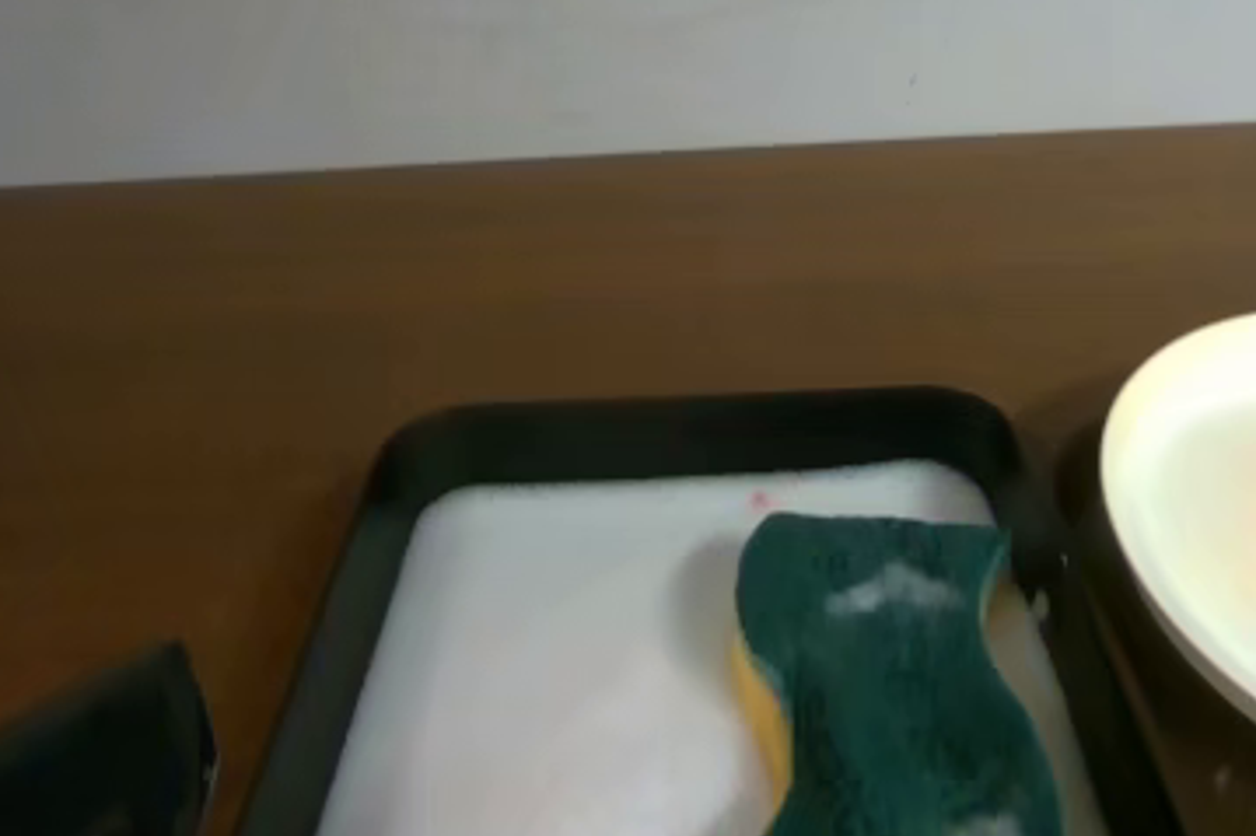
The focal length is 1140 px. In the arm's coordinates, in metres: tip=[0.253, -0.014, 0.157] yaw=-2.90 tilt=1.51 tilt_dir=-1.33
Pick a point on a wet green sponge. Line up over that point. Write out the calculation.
Wet green sponge: at (918, 827)
Where the gripper would land: below the picture
Offset right in the picture ≈ 0.029 m
Offset up in the picture ≈ 0.078 m
Picture right, in the arm's axes = (cos(yaw), sin(yaw)) = (cos(-2.90), sin(-2.90)) = (-0.971, -0.239)
Picture up, in the arm's axes = (-sin(yaw), cos(yaw)) = (0.239, -0.971)
Move = offset right × picture right + offset up × picture up = 0.029 × (-0.971, -0.239) + 0.078 × (0.239, -0.971) = (-0.010, -0.083) m
Goal = tip + move = (0.253, -0.014) + (-0.010, -0.083) = (0.243, -0.097) m
Distance to move = √((-0.010)² + (-0.083)²) = 0.084 m
Already lined up (within 0.02 m)? 0.084 ≥ 0.02, so no
